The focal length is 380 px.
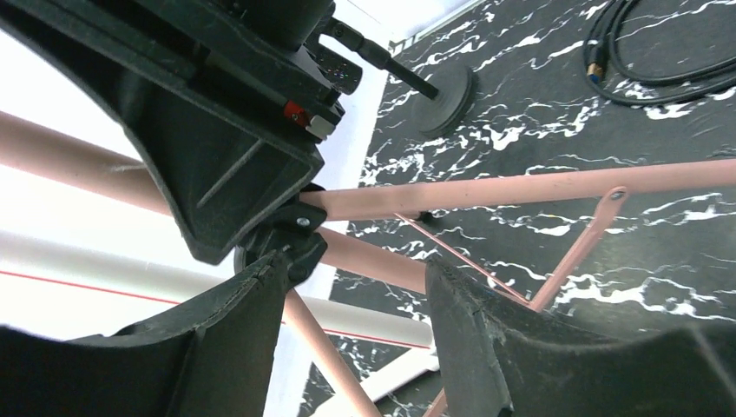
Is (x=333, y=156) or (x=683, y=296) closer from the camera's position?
(x=683, y=296)

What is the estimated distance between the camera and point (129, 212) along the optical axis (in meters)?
0.503

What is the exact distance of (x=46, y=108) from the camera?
1.541 feet

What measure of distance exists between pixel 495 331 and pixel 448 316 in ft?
0.118

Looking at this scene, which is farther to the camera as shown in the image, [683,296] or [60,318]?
[60,318]

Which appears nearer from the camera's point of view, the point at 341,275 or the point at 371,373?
the point at 371,373

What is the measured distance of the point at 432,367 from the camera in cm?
37.2

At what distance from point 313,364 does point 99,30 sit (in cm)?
57.1

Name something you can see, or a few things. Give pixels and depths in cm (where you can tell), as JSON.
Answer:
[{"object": "black cable", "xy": [614, 54]}, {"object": "copper leg", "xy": [321, 347], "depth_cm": 19.2}]

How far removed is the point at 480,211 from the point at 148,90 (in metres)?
0.361

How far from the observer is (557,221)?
0.338 m

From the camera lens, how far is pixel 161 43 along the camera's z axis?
0.325ft

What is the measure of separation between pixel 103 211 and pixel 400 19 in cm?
58.4

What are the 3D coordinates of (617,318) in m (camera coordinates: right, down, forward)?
(0.189, 0.078, 0.274)

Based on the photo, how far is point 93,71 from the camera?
0.102 metres

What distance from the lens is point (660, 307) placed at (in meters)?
0.256

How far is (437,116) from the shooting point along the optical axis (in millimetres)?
510

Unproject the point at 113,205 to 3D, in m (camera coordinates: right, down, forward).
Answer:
(-0.330, -0.009, 0.495)
